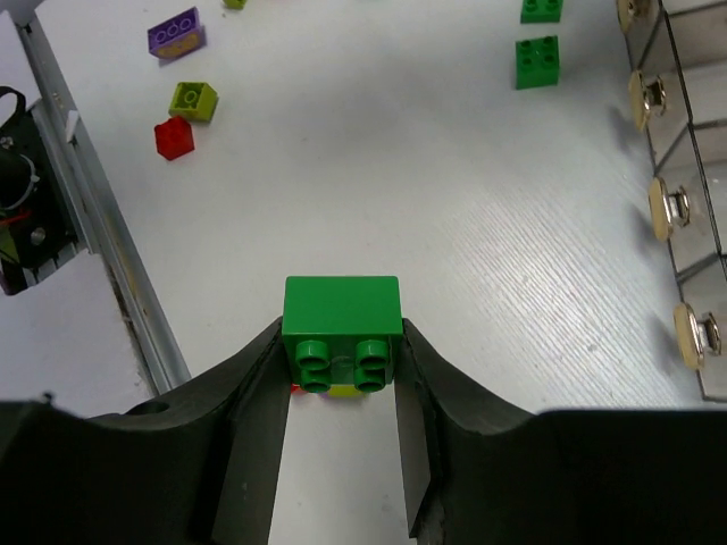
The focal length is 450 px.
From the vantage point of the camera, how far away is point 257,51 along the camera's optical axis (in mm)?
459

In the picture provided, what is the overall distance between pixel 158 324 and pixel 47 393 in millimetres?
138

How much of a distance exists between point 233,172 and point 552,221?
0.293m

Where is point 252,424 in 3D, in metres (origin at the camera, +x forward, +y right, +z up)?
(0.090, -0.023, -0.030)

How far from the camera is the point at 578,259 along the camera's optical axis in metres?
0.319

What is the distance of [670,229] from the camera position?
0.268 meters

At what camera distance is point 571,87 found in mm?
348

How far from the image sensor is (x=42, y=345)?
0.455 meters

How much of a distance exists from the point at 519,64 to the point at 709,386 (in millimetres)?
263

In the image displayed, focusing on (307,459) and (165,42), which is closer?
(307,459)

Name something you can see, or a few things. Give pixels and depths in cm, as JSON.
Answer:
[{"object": "white table", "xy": [454, 227], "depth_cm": 35.2}]

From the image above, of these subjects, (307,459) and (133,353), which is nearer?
(307,459)

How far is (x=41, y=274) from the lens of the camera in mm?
482

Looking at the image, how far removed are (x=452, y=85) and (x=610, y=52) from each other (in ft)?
0.404

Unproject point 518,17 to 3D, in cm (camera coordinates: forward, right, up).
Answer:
(37.7, 13.2, 22.4)

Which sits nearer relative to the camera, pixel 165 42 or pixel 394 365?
pixel 394 365

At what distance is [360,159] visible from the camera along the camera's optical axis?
39.2 centimetres

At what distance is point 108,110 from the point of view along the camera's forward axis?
0.511 metres
